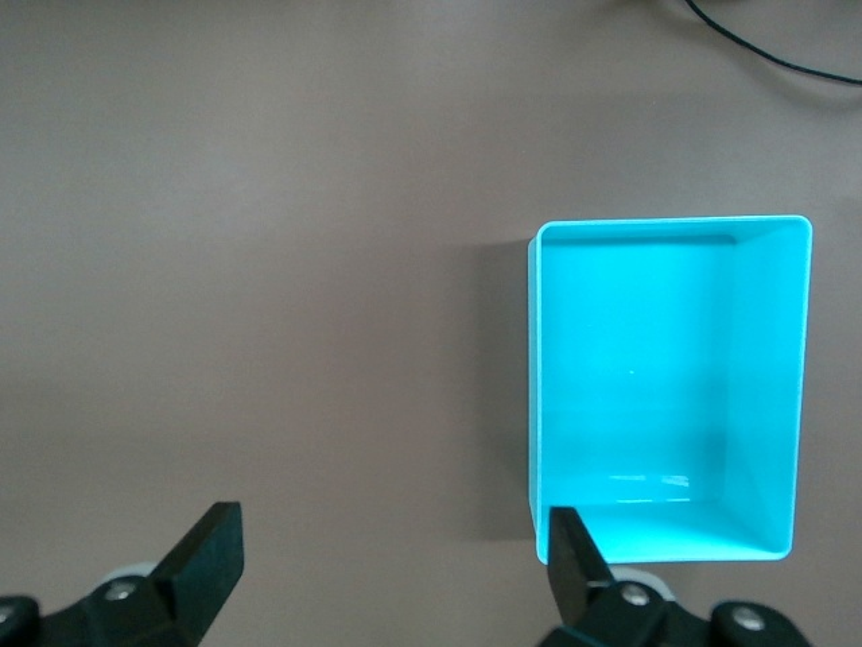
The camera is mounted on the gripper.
Question: How far must I translate sideways so my jaws align with the bin near (534,379)?
Answer: Right 4.6 inches.

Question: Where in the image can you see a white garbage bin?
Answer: Not found.

